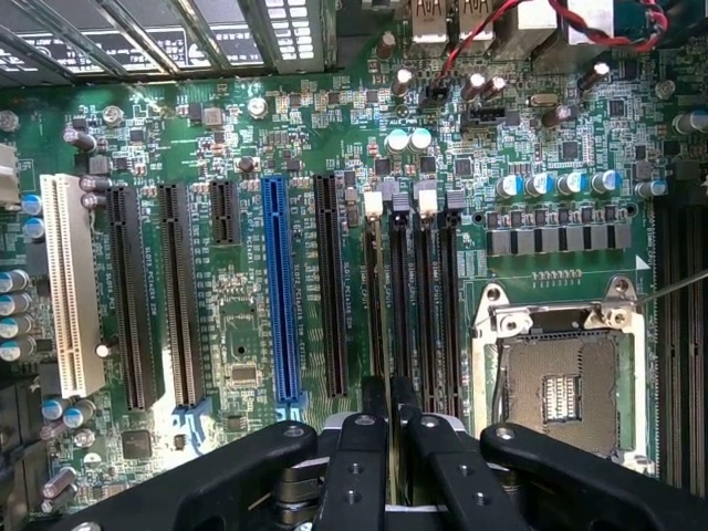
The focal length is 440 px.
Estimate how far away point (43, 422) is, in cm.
17.7
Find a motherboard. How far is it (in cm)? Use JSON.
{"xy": [242, 332], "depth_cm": 18.3}
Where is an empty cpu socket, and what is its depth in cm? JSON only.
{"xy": [565, 388], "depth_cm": 18.6}
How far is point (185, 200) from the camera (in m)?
0.176
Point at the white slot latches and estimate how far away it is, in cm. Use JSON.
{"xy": [373, 205], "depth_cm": 16.3}
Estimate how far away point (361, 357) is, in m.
0.184
